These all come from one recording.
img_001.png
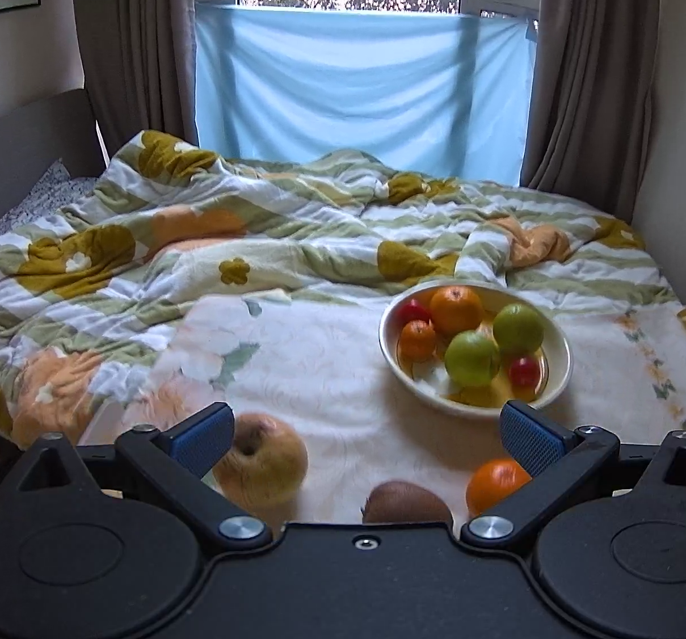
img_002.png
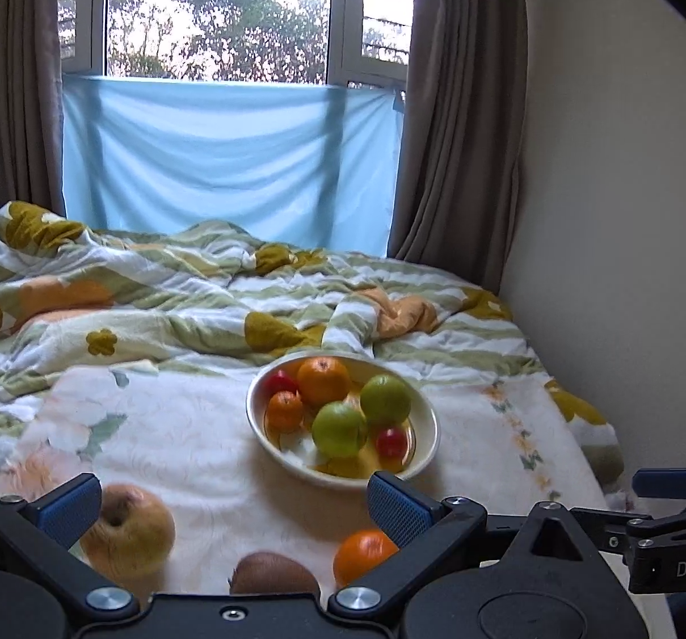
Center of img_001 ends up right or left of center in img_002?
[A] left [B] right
A
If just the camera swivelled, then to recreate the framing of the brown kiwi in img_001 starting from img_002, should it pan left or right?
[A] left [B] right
A
